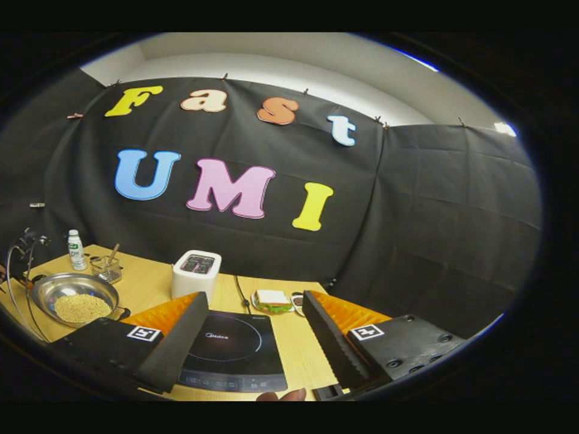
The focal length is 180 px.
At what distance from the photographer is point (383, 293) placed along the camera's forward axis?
0.785 metres

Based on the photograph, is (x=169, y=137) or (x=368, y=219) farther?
(x=368, y=219)

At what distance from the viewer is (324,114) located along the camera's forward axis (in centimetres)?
83.7

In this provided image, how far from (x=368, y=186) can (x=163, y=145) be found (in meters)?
1.112

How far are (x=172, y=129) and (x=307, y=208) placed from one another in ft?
2.664

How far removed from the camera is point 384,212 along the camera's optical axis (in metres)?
0.917

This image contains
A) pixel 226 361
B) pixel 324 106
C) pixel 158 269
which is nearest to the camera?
pixel 226 361

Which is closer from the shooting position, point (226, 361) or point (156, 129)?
point (226, 361)

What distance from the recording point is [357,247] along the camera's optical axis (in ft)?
3.248

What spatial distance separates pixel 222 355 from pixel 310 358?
23.5 centimetres

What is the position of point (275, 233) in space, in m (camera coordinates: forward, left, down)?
(0.862, 0.066, 0.088)

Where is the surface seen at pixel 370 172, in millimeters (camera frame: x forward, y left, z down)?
(965, -490, -305)

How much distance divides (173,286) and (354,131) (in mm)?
1184

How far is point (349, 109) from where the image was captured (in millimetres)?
871

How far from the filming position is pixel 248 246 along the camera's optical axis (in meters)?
0.836

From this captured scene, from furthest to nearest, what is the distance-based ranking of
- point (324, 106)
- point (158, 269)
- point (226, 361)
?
1. point (324, 106)
2. point (158, 269)
3. point (226, 361)

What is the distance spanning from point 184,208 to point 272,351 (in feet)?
2.397

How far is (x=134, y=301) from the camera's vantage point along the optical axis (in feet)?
1.106

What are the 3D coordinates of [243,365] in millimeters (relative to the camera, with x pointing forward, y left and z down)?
(237, 71, 344)

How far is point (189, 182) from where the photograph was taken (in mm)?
714

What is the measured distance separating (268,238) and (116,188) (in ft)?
2.830

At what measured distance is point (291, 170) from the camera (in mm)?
836
